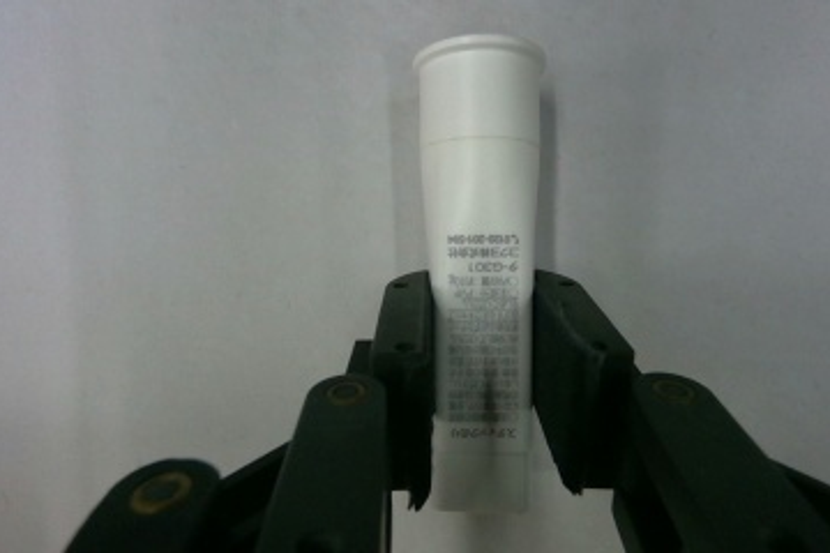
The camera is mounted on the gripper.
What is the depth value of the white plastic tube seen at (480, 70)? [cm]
8.2 cm
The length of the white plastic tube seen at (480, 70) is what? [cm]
8.3 cm
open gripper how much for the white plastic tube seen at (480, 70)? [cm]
1.8 cm
